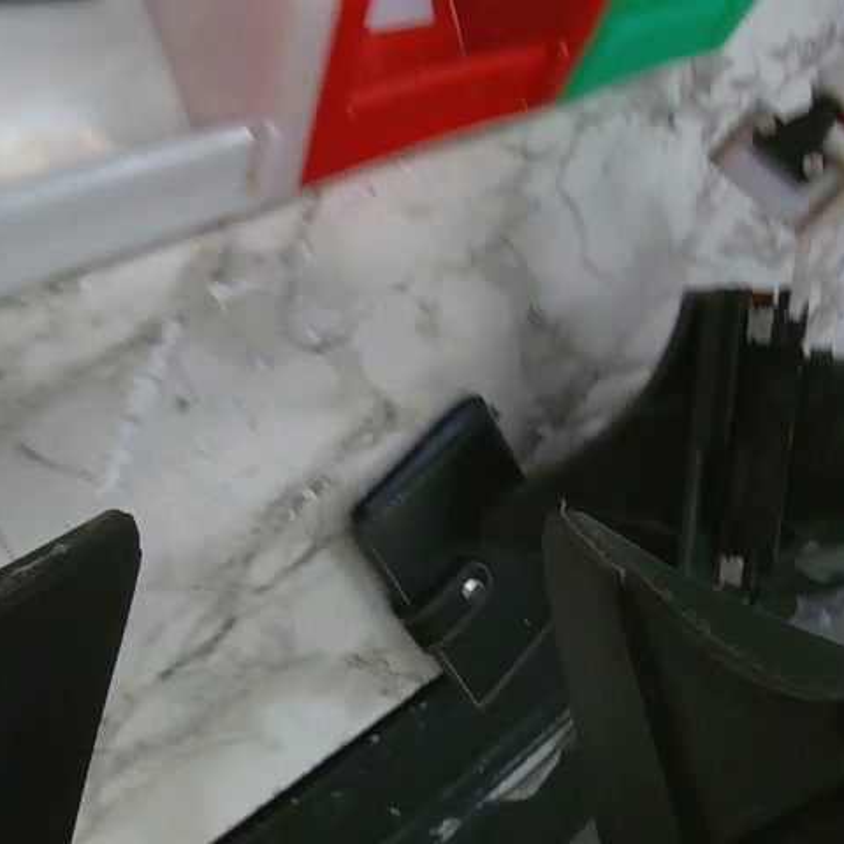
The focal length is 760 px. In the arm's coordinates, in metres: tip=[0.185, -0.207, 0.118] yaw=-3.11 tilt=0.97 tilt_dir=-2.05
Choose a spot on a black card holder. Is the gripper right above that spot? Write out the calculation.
Black card holder: at (468, 598)
Going straight down, the gripper lands at: (148, 471)
Offset right in the image ≈ 0.117 m
Offset up in the image ≈ -0.056 m
Image right, in the arm's axes = (cos(yaw), sin(yaw)) = (cos(-3.11), sin(-3.11)) = (-1.000, -0.032)
Image up, in the arm's axes = (-sin(yaw), cos(yaw)) = (0.032, -1.000)
Move = offset right × image right + offset up × image up = 0.117 × (-1.000, -0.032) + (-0.056) × (0.032, -1.000) = (-0.119, 0.052) m
New position = tip + move = (0.185, -0.207) + (-0.119, 0.052) = (0.066, -0.155) m
Length of the move = √((-0.119)² + 0.052²) = 0.130 m
Lined up (within 0.02 m)? 0.130 ≥ 0.02, so no
